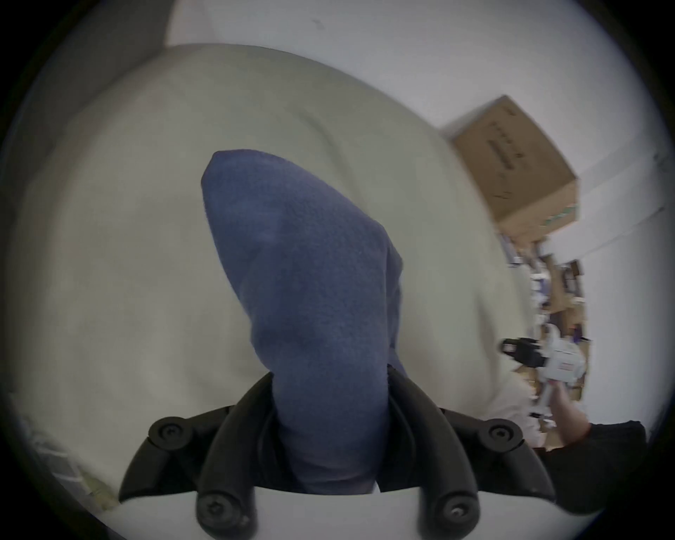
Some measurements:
Prompt: Out of the spot at pixel [386, 217] and the spot at pixel [172, 282], which is closer in?
1. the spot at pixel [172, 282]
2. the spot at pixel [386, 217]
Response: 1.

Prompt: The spot at pixel [429, 219] or the spot at pixel [419, 164]: which one is farther away from the camera?
1. the spot at pixel [429, 219]
2. the spot at pixel [419, 164]
Response: 2.

Prompt: Please give distance of the spot at pixel [429, 219] from the spot at pixel [402, 132].
1. 353 millimeters
2. 509 millimeters
3. 733 millimeters
Response: 1.

Prompt: camera to the spot at pixel [456, 199] distance pls
1. 159 millimeters
2. 235 millimeters
3. 512 millimeters
4. 347 millimeters
Response: 3.

Prompt: Is it the spot at pixel [402, 132] or the spot at pixel [412, 107] that's closer to the camera?
1. the spot at pixel [412, 107]
2. the spot at pixel [402, 132]
Response: 2.

